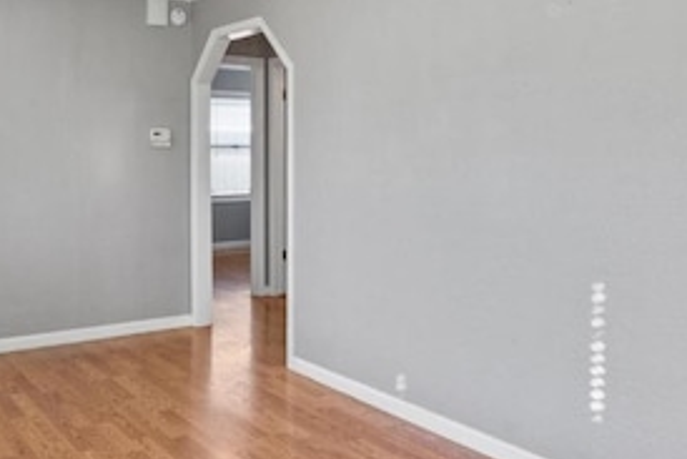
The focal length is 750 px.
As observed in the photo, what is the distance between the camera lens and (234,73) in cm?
982

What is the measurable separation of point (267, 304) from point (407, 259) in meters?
3.18

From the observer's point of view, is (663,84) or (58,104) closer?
(663,84)

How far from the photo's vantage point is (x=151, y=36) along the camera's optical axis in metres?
5.44

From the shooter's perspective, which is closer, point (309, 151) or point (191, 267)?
point (309, 151)

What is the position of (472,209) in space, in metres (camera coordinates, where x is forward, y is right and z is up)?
(3.47, 0.58, 0.10)

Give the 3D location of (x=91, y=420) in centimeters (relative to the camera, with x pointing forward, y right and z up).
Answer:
(383, -128, -95)

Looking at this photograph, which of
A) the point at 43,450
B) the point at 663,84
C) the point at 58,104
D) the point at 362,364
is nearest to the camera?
the point at 663,84

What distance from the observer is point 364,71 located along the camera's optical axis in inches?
159

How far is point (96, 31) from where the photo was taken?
5.20m

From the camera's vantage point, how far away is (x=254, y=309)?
21.6 feet

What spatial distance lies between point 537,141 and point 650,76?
1.78ft

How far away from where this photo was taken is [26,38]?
194 inches

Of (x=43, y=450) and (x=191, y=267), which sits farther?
(x=191, y=267)

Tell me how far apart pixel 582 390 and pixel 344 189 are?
5.72 ft

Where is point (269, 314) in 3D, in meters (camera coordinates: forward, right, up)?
(6.39, -0.64, -0.70)

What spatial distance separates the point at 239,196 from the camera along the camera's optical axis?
1042 cm

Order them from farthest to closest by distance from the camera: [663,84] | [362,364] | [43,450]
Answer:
1. [362,364]
2. [43,450]
3. [663,84]

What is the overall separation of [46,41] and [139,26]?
686mm

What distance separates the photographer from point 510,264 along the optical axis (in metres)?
3.30

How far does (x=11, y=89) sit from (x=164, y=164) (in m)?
1.21

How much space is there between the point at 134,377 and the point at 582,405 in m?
2.66

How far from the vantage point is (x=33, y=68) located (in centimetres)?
498
